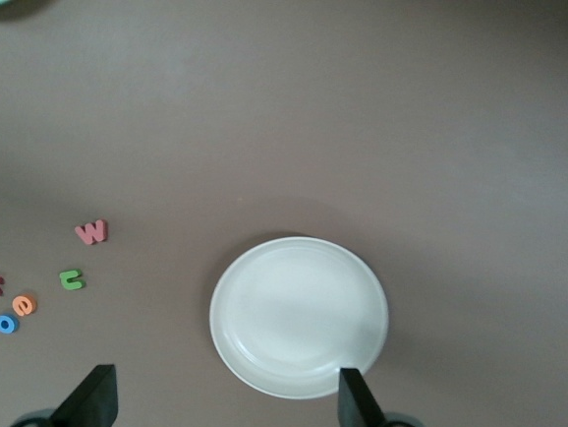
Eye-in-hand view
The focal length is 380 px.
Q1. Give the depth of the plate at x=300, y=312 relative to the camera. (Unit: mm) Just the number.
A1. 447

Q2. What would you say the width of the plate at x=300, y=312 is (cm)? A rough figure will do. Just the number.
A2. 20

